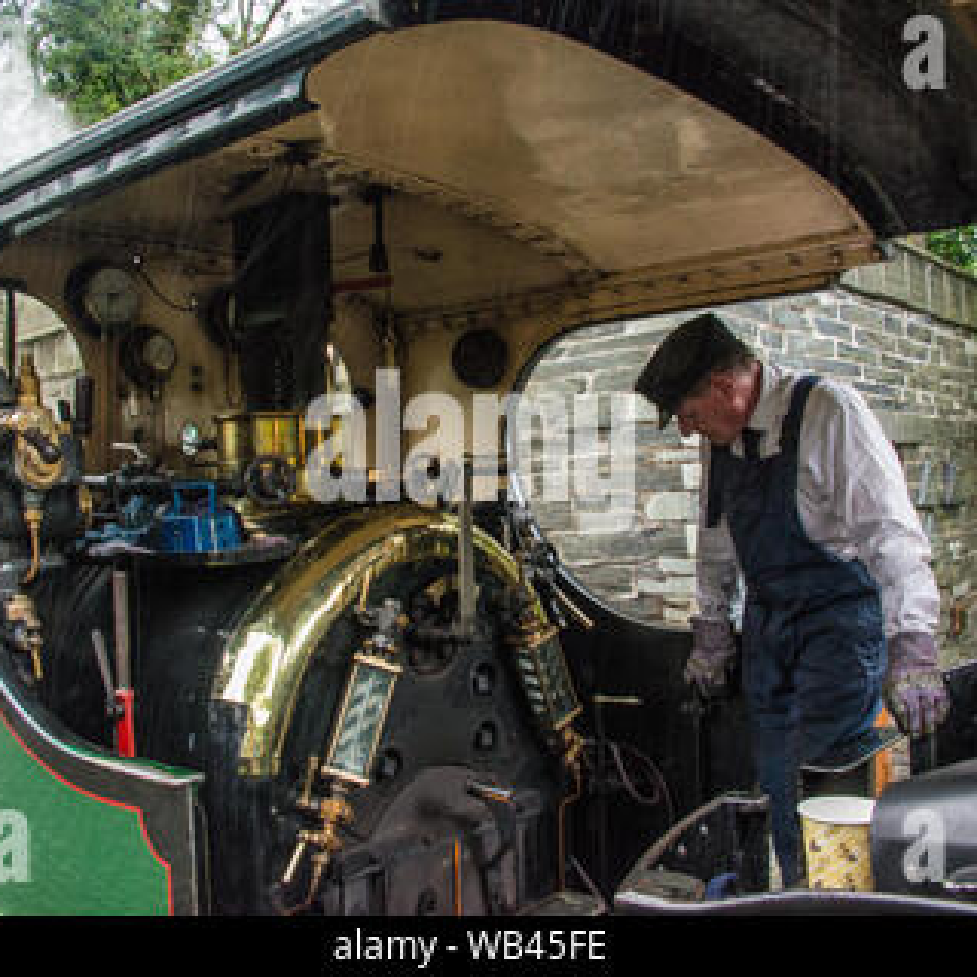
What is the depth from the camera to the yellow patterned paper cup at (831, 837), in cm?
164.3
